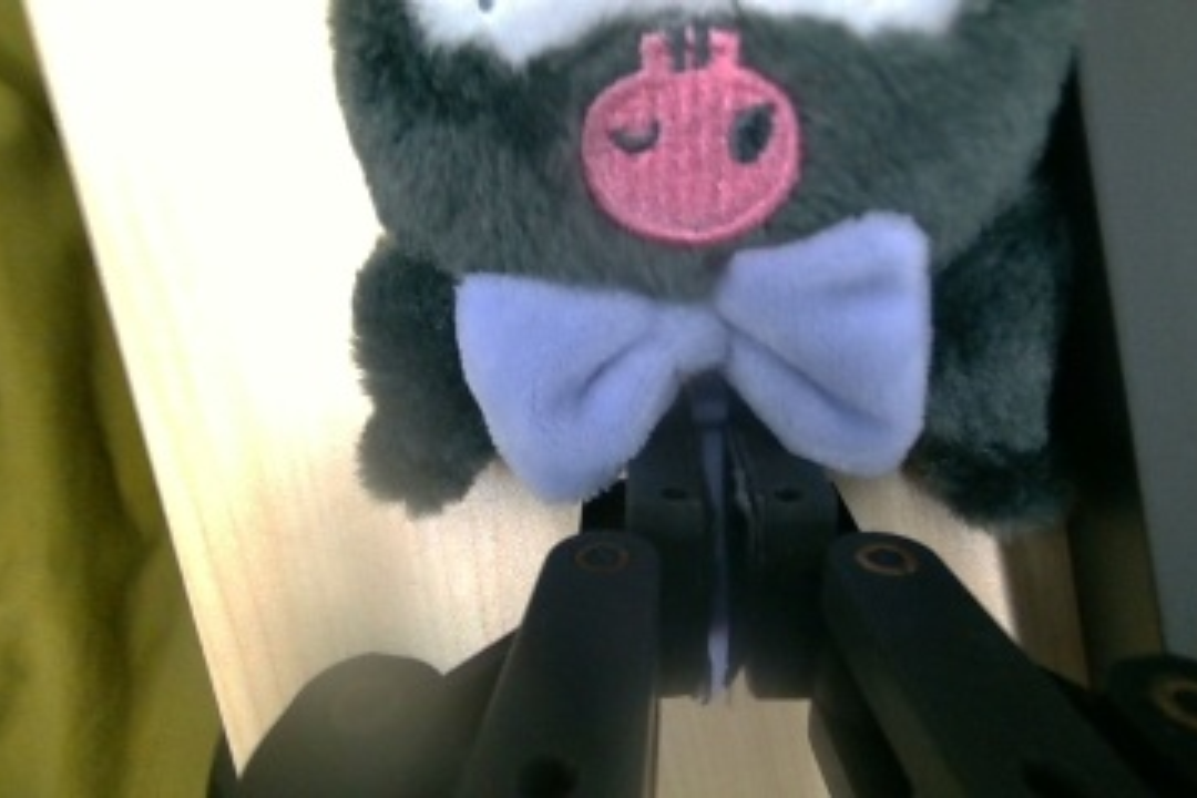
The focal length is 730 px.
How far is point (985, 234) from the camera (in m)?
0.09
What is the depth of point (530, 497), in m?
0.10
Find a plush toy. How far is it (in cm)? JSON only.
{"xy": [703, 187], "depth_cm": 8.0}
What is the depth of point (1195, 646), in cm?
9.6
